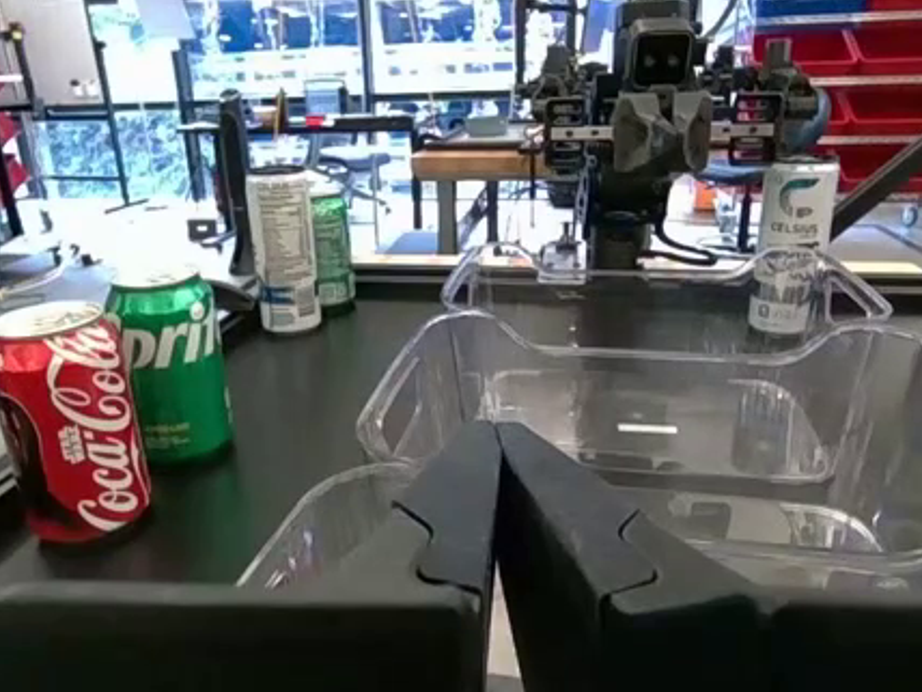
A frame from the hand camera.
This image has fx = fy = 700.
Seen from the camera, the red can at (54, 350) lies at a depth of 34.0 cm.
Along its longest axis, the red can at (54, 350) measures 12.4 cm.
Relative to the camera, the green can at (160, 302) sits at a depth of 41.3 cm.
